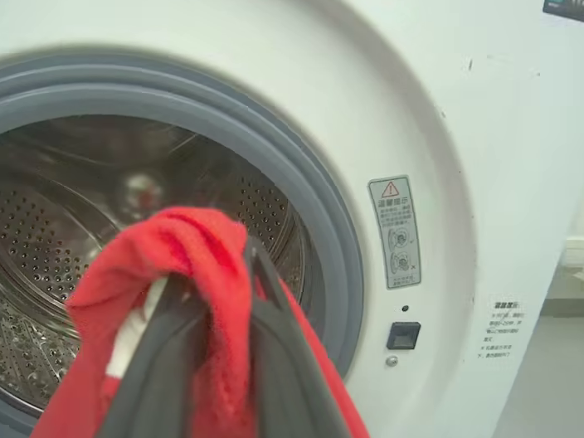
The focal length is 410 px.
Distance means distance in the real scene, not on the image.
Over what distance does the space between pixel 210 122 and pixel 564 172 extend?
222 mm

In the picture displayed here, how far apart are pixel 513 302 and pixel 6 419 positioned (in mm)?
385

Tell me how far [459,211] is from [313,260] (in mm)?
94

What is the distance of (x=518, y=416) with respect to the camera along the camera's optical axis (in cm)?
97.4

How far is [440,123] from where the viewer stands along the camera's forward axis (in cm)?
24.1

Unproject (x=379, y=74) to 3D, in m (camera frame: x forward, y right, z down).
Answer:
(0.226, 0.046, -0.078)

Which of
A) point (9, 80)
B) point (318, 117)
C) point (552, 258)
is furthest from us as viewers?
point (552, 258)

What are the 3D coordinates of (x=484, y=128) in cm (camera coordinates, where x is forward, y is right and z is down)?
(24.9, 10.7, -5.1)

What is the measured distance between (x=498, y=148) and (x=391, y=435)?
22.5 centimetres

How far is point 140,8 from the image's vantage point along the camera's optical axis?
176 mm

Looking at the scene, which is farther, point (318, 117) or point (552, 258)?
point (552, 258)

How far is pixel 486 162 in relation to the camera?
25.8 centimetres

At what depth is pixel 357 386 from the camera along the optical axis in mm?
319

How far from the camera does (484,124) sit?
248 millimetres

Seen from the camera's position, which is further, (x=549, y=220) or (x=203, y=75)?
(x=549, y=220)

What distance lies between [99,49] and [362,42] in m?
0.134

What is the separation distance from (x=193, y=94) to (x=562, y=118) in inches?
8.55

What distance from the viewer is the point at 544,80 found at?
0.250m

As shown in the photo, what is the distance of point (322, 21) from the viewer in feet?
0.673

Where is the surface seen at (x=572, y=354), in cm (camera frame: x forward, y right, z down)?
(126.3, 75.0, 36.4)

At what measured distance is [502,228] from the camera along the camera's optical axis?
28.1 cm

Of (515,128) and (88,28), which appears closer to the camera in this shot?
(88,28)

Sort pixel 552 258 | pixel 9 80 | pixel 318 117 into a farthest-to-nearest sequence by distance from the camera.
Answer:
1. pixel 552 258
2. pixel 318 117
3. pixel 9 80
